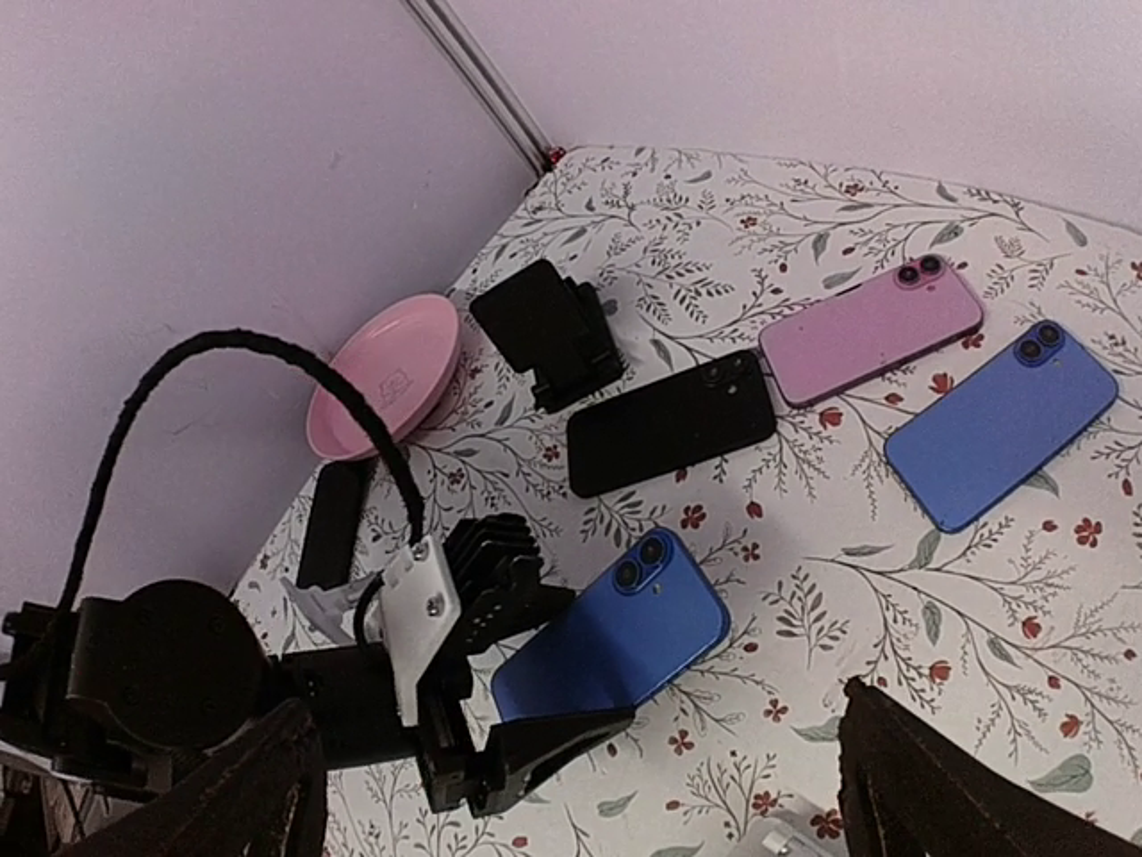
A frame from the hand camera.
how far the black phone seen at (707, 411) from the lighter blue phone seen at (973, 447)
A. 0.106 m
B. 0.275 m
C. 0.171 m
C.
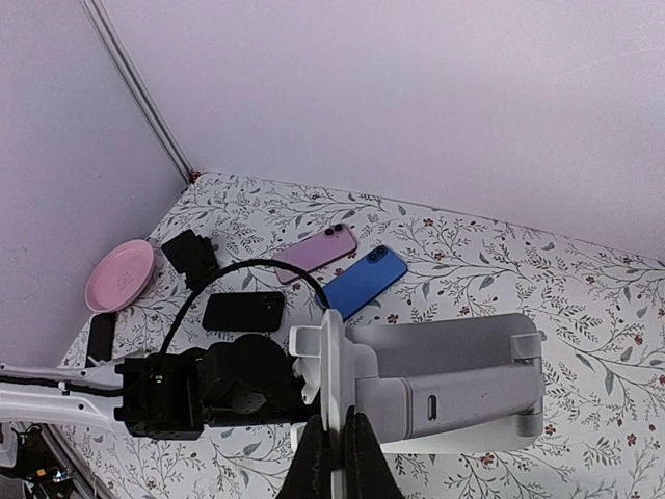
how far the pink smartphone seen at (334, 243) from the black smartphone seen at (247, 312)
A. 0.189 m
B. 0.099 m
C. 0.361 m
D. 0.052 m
A.
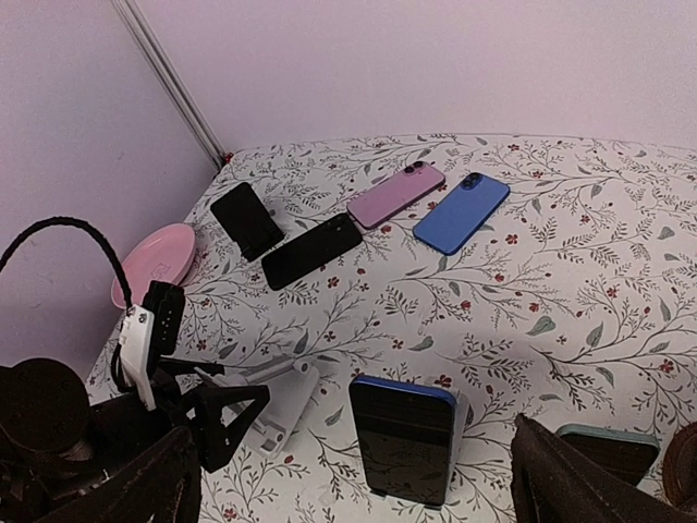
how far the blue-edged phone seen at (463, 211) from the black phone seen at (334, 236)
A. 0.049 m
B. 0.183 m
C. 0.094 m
B.
